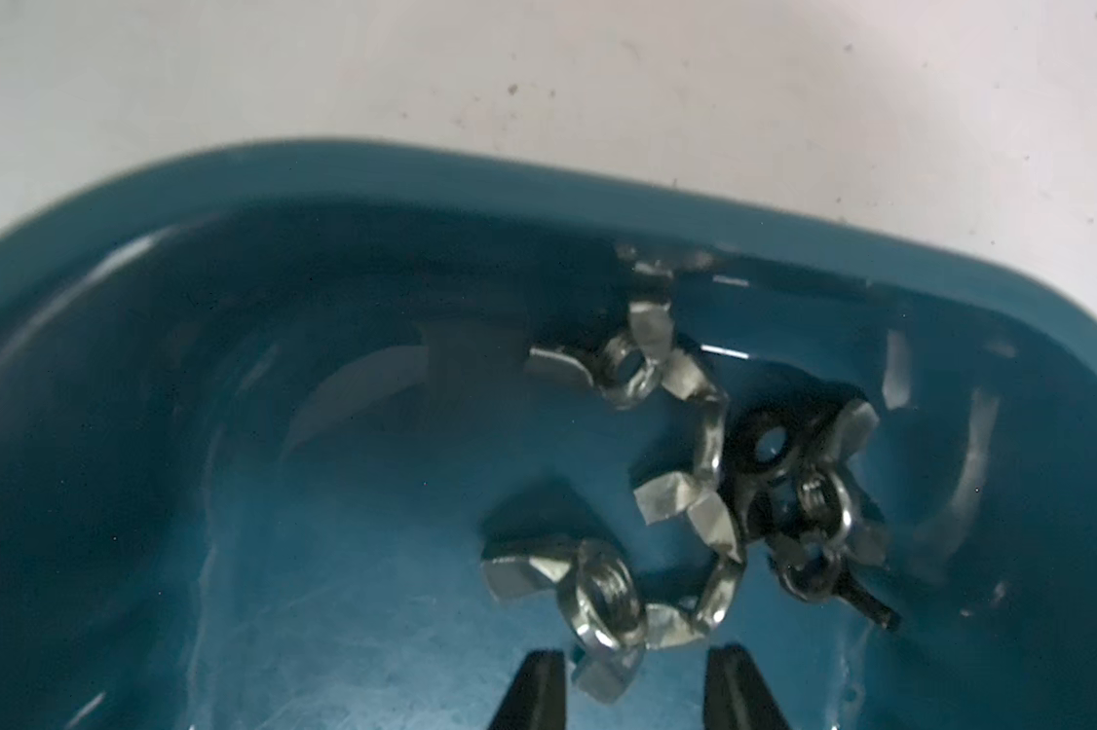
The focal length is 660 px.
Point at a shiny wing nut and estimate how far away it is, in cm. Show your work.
Position in the image: (521, 566)
Edges: (482, 575), (576, 560)
Size in pixels = sqrt((576 - 482)**2 + (575 - 560)**2) = 95 px
Real size ~ 1.9 cm
Distance = focal length * real size / size in pixels = 660 * 1.9 / 95 = 13.2 cm
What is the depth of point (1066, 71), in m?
0.161
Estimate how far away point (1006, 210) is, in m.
0.159
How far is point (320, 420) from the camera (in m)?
0.123
